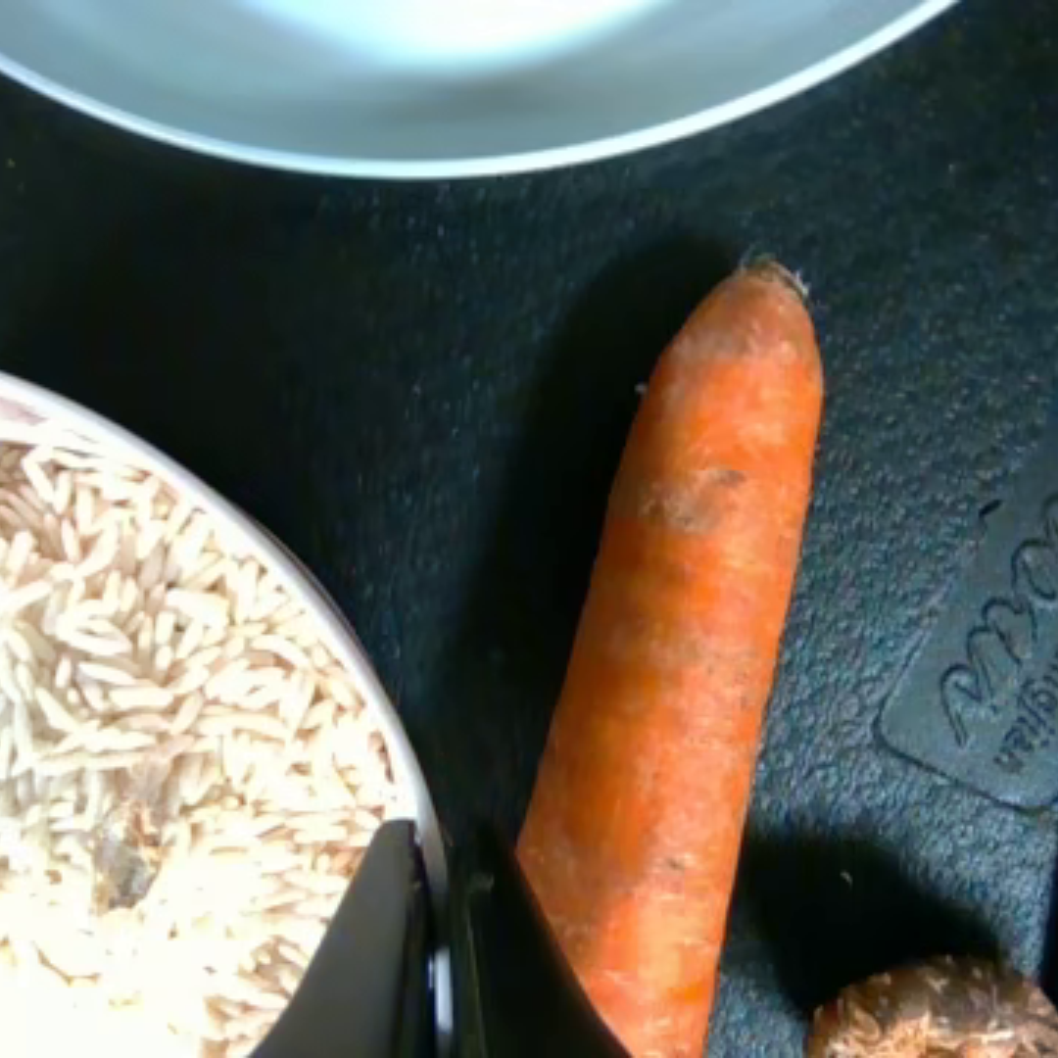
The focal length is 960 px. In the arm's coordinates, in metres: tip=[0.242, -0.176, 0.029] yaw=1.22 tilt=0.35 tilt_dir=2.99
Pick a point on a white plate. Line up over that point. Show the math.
White plate: at (321, 86)
Spot straight below the gripper: (463, 747)
Offset right in the picture ≈ -0.017 m
Offset up in the picture ≈ 0.083 m
Picture right, in the arm's axes = (cos(yaw), sin(yaw)) = (cos(1.22), sin(1.22)) = (0.344, 0.939)
Picture up, in the arm's axes = (-sin(yaw), cos(yaw)) = (-0.939, 0.344)
Move = offset right × picture right + offset up × picture up = -0.017 × (0.344, 0.939) + 0.083 × (-0.939, 0.344) = (-0.084, 0.013) m
Goal = tip + move = (0.242, -0.176) + (-0.084, 0.013) = (0.158, -0.163) m
Length of the move = √((-0.084)² + 0.013²) = 0.085 m
Lined up before moving (within 0.02 m)? 0.085 ≥ 0.02, so no
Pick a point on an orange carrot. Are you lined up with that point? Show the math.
Orange carrot: at (648, 762)
Spot straight below the gripper: (463, 747)
Offset right in the picture ≈ 0.022 m
Offset up in the picture ≈ 0.007 m
Picture right, in the arm's axes = (cos(yaw), sin(yaw)) = (cos(1.22), sin(1.22)) = (0.344, 0.939)
Picture up, in the arm's axes = (-sin(yaw), cos(yaw)) = (-0.939, 0.344)
Move = offset right × picture right + offset up × picture up = 0.022 × (0.344, 0.939) + 0.007 × (-0.939, 0.344) = (0.001, 0.023) m
Goal = tip + move = (0.242, -0.176) + (0.001, 0.023) = (0.243, -0.153) m
Length of the move = √(0.001² + 0.023²) = 0.023 m
Lined up (within 0.02 m)? 0.023 ≥ 0.02, so no
